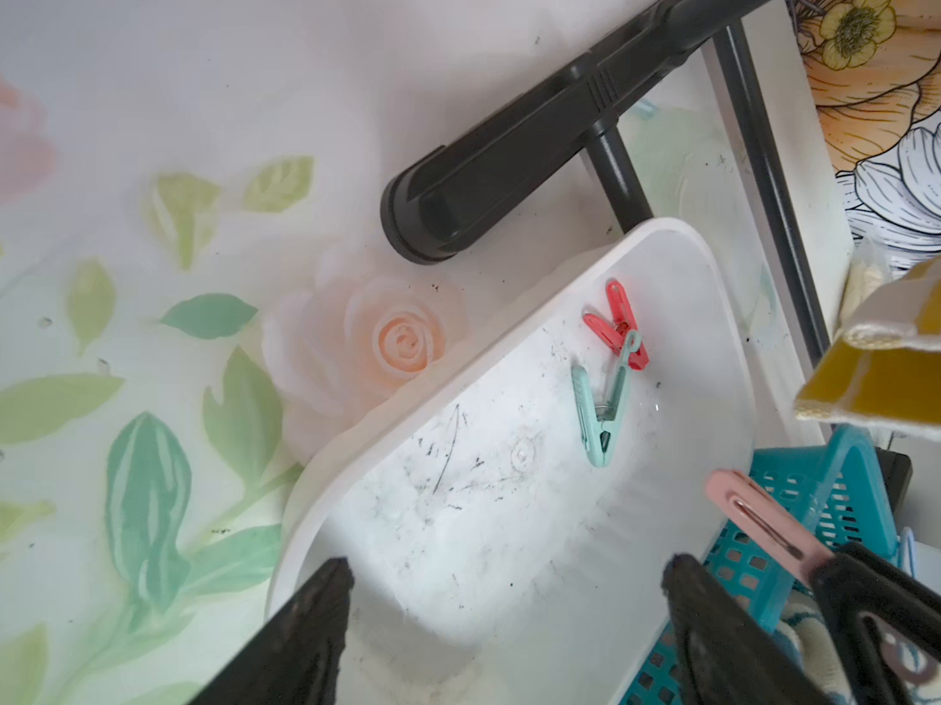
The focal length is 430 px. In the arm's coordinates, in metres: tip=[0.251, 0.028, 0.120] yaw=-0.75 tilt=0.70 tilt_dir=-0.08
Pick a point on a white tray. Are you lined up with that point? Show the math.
White tray: pixel (508, 548)
Spot straight below the gripper: (371, 450)
Error right in the picture: about 0.070 m
Error up in the picture: about -0.062 m
Picture right, in the arm's axes = (cos(yaw), sin(yaw)) = (cos(-0.75), sin(-0.75)) = (0.732, -0.682)
Picture up, in the arm's axes = (-sin(yaw), cos(yaw)) = (0.682, 0.732)
Move = error right * picture right + error up * picture up = 0.070 * (0.732, -0.682) + (-0.062) * (0.682, 0.732) = (0.009, -0.093) m
New position = tip + move = (0.251, 0.028) + (0.009, -0.093) = (0.260, -0.065) m
Length of the move = sqrt(0.009^2 + (-0.093)^2) = 0.093 m
Lined up (within 0.02 m)? 0.093 >= 0.02, so no
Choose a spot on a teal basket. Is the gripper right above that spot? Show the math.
Teal basket: pixel (825, 481)
Spot straight below the gripper: (371, 450)
Error right in the picture: about 0.199 m
Error up in the picture: about -0.025 m
Picture right, in the arm's axes = (cos(yaw), sin(yaw)) = (cos(-0.75), sin(-0.75)) = (0.732, -0.682)
Picture up, in the arm's axes = (-sin(yaw), cos(yaw)) = (0.682, 0.732)
Move = error right * picture right + error up * picture up = 0.199 * (0.732, -0.682) + (-0.025) * (0.682, 0.732) = (0.129, -0.154) m
New position = tip + move = (0.251, 0.028) + (0.129, -0.154) = (0.380, -0.126) m
Length of the move = sqrt(0.129^2 + (-0.154)^2) = 0.201 m
Lined up (within 0.02 m)? 0.201 >= 0.02, so no
